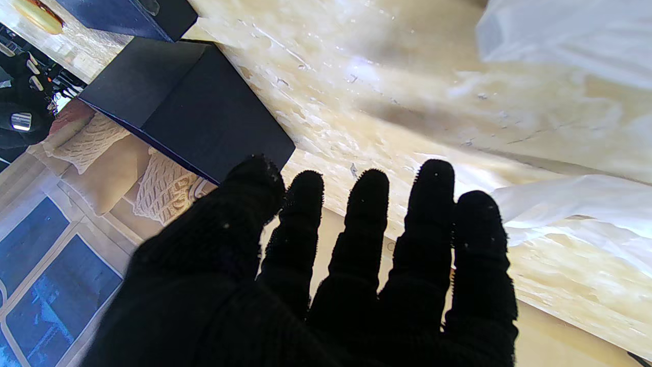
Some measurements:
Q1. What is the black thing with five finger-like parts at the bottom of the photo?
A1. It is a black hand-like gripper that looks like a gloved hand.

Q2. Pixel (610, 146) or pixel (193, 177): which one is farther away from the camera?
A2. pixel (193, 177)

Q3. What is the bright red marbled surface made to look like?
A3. The marbled surface is not bright red; it is cream and pale yellow, with a stone-like pattern.

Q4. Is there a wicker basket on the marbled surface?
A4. No, there is no wicker basket on the marbled surface.

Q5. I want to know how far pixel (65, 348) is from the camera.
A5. 503 mm

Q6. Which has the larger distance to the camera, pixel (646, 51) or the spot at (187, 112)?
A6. the spot at (187, 112)

